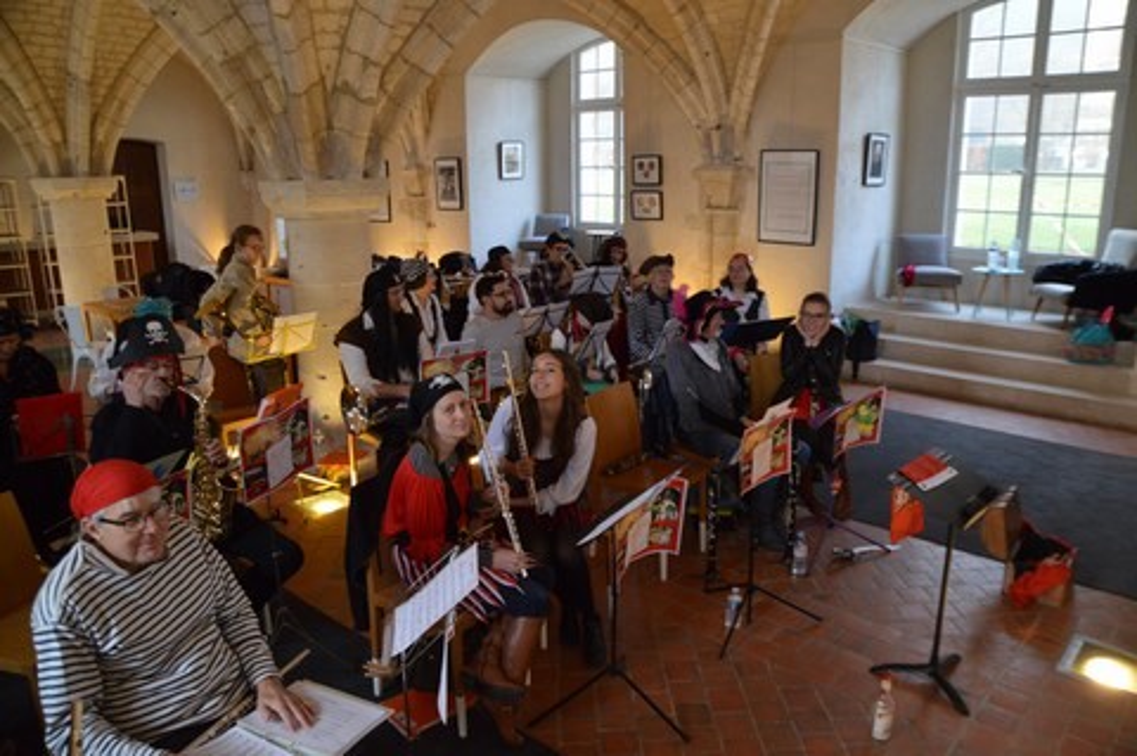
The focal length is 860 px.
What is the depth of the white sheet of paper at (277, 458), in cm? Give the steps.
Edges: (286, 434), (271, 489)
Actual size: about 26.7 cm
Apparent size = sqrt((286 - 271)^2 + (489 - 434)^2) = 57 px
Distance = focal length * actual size / apparent size = 860 * 26.7 / 57 = 402.8 cm
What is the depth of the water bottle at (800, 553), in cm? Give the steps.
Edges: (799, 530), (799, 577)
Actual size: about 26.7 cm
Apparent size = 577 - 530 = 47 px
Distance = focal length * actual size / apparent size = 860 * 26.7 / 47 = 488.6 cm
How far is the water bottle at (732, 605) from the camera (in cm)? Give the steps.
Edges: (735, 587), (729, 628)
Actual size: about 20.9 cm
Apparent size = sqrt((735 - 729)^2 + (628 - 587)^2) = 41 px
Distance = focal length * actual size / apparent size = 860 * 20.9 / 41 = 438.4 cm
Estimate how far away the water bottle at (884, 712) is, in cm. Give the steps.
Edges: (887, 676), (880, 741)
Actual size: about 26.8 cm
Apparent size = sqrt((887 - 880)^2 + (741 - 676)^2) = 65 px
Distance = focal length * actual size / apparent size = 860 * 26.8 / 65 = 354.6 cm
